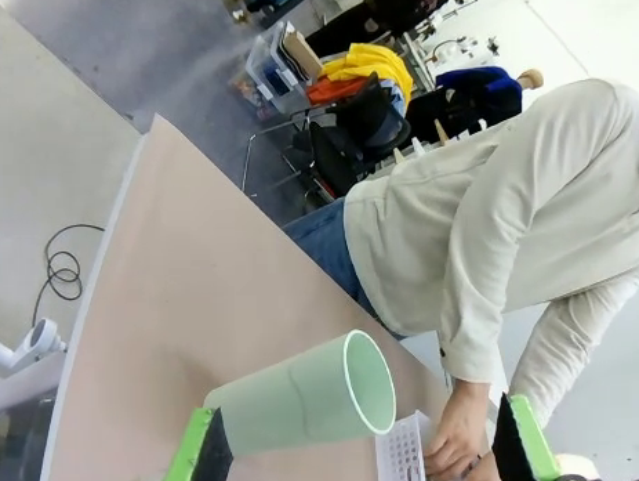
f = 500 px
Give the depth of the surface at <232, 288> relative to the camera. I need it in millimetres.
approx. 554 millimetres
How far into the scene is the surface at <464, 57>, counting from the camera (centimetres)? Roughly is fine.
approx. 522 centimetres
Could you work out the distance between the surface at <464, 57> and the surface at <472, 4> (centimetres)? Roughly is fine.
approx. 98 centimetres
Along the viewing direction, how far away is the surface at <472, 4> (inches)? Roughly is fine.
approx. 219 inches
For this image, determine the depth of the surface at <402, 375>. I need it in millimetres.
approx. 889 millimetres
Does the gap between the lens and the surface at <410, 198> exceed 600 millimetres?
yes
